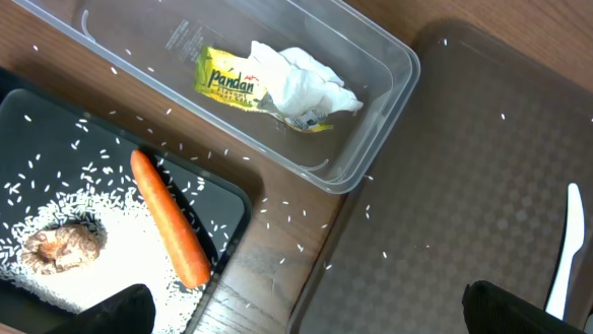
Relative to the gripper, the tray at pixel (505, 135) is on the right.
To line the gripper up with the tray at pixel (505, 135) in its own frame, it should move 22.0 centimetres to the right and 4.2 centimetres down.
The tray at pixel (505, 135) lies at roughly 37.0 centimetres from the camera.
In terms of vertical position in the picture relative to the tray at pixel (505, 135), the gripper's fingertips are further down.
